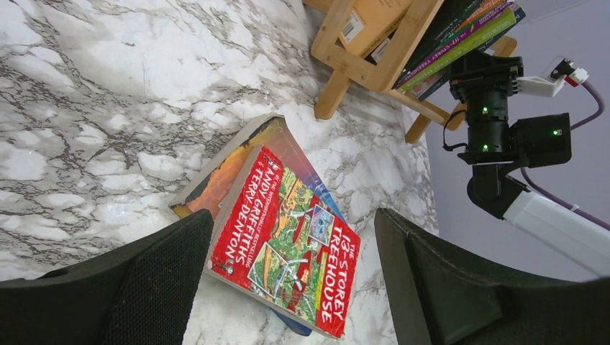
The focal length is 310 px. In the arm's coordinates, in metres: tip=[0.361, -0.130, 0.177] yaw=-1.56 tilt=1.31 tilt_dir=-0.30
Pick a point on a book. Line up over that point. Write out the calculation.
Book: pixel (285, 251)
Spot straight below the gripper: (142, 238)
Offset right in the image ≈ 0.120 m
Offset up in the image ≈ -0.007 m
Image right, in the arm's axes = (cos(yaw), sin(yaw)) = (cos(-1.56), sin(-1.56)) = (0.011, -1.000)
Image up, in the arm's axes = (-sin(yaw), cos(yaw)) = (1.000, 0.011)
Move = offset right × image right + offset up × image up = 0.120 × (0.011, -1.000) + (-0.007) × (1.000, 0.011) = (-0.006, -0.120) m
Target = tip + move = (0.361, -0.130) + (-0.006, -0.120) = (0.355, -0.250) m
Distance to move = √((-0.006)² + (-0.120)²) = 0.120 m
Lined up already (within 0.02 m)? 0.120 ≥ 0.02, so no
